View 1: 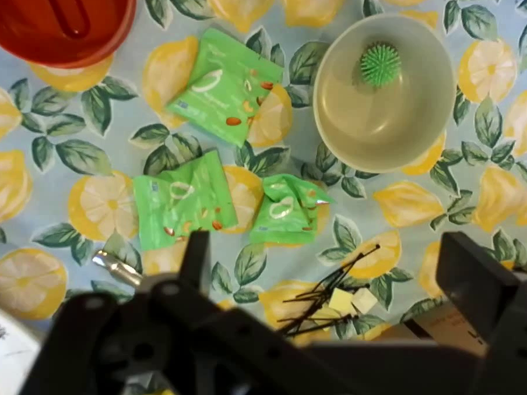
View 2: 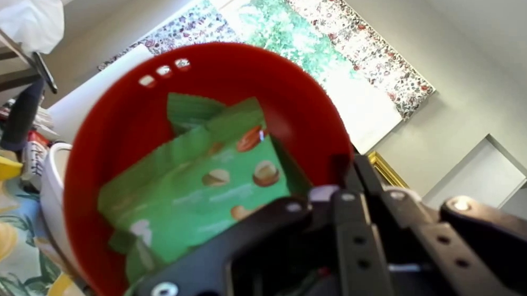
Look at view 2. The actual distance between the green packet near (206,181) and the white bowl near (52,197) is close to 16.7 inches.
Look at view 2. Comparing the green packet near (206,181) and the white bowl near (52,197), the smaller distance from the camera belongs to the green packet.
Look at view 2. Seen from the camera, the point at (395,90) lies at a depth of 84.5 inches.
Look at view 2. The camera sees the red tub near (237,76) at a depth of 7.2 inches.
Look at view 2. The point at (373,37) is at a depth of 87.1 inches.
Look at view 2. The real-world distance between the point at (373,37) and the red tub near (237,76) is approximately 87.3 inches.
